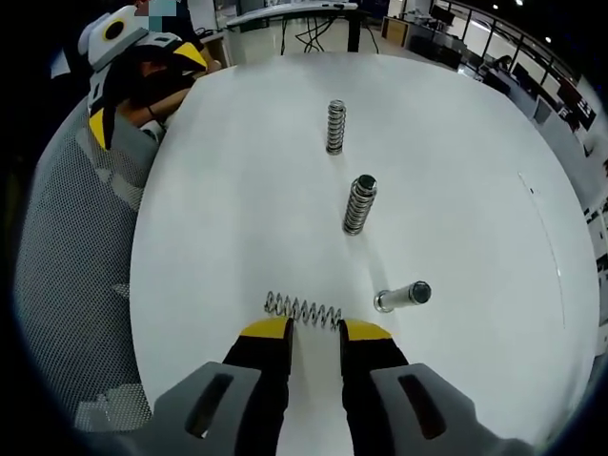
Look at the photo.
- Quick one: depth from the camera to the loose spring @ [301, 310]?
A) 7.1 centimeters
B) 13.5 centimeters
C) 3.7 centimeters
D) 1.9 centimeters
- B)
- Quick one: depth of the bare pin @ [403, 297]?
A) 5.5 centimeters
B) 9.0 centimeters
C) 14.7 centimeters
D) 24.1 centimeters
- B)
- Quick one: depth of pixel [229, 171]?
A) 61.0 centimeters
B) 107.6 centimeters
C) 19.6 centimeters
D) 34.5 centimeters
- C)
